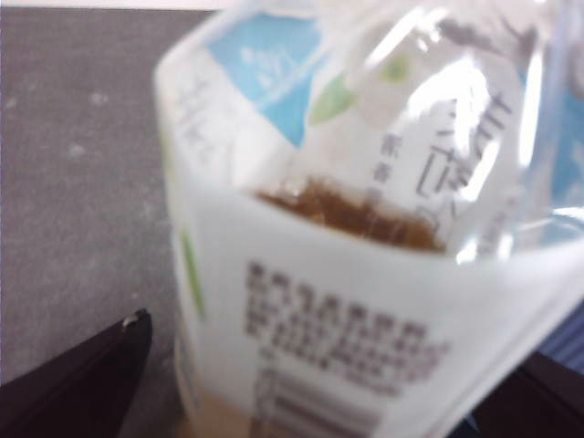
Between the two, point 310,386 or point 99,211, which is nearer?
point 310,386

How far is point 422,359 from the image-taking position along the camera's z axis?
7.07 inches

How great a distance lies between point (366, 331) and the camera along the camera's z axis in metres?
0.186

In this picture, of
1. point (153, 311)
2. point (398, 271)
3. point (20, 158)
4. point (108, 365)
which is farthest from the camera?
point (20, 158)

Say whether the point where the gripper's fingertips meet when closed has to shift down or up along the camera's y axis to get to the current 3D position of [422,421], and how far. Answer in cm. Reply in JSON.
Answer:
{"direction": "down", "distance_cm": 6.0}

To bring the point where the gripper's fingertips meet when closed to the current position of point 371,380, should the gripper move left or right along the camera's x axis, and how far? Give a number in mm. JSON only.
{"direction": "right", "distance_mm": 30}

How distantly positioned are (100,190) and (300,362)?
0.613ft

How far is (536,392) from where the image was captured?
8.0cm

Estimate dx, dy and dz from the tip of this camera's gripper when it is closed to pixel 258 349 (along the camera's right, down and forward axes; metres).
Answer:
(-0.019, 0.029, 0.063)

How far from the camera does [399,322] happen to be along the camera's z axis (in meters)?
0.186

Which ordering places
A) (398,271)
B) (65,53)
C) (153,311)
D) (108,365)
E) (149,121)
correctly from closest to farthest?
1. (108,365)
2. (398,271)
3. (153,311)
4. (149,121)
5. (65,53)

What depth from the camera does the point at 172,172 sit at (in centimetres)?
30.5

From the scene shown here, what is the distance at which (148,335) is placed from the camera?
121 millimetres

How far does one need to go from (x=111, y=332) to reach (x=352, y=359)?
0.110m

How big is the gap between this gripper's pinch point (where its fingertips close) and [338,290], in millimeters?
73

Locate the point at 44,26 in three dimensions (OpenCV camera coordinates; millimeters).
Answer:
(-276, -210, 450)

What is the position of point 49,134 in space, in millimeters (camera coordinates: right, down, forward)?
(-190, -65, 317)

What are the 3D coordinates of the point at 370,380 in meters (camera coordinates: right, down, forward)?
(0.031, 0.069, 0.179)

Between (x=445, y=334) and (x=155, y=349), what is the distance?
14.0cm

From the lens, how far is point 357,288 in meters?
0.195

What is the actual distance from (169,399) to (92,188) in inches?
6.21

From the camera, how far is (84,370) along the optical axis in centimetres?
9.0

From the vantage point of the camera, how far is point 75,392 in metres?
0.087

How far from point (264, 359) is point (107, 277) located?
0.109 meters

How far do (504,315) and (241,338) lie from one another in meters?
0.129

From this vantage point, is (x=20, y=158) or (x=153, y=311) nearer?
(x=153, y=311)

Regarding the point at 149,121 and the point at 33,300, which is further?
the point at 149,121
